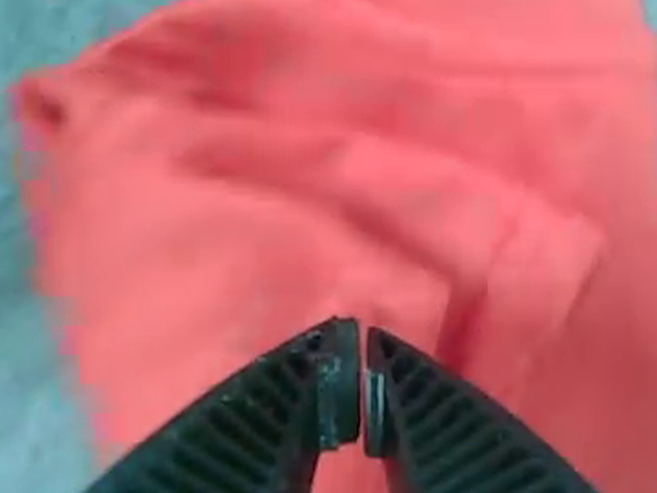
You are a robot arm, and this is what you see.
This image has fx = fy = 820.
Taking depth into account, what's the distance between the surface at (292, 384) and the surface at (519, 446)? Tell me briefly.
That's roughly 3.3 centimeters.
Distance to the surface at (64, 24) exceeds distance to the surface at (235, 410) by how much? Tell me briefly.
by 5.4 centimeters
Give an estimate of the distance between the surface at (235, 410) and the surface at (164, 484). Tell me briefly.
It comes to 1.7 centimeters.
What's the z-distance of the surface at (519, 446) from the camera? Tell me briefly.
10.1 centimeters or so.
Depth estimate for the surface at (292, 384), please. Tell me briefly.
11.6 centimeters from the camera.
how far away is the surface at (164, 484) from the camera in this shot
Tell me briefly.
Depth: 9.6 centimeters.
